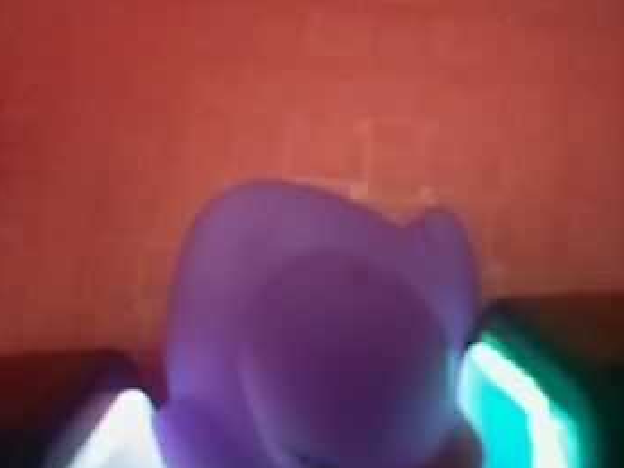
In this image, the depth of the spot at pixel [208, 113] is roughly 3 inches.
The actual distance between the spot at pixel [40, 210] and the spot at pixel [203, 271] is close to 1 inch.
In this image, the depth of the spot at pixel [468, 251] is roughly 3 inches.
Relative to the camera, the spot at pixel [318, 18] sits at a depth of 3 inches.
The spot at pixel [513, 239] sits 3 inches from the camera.
The spot at pixel [203, 271] sits 3 inches from the camera.
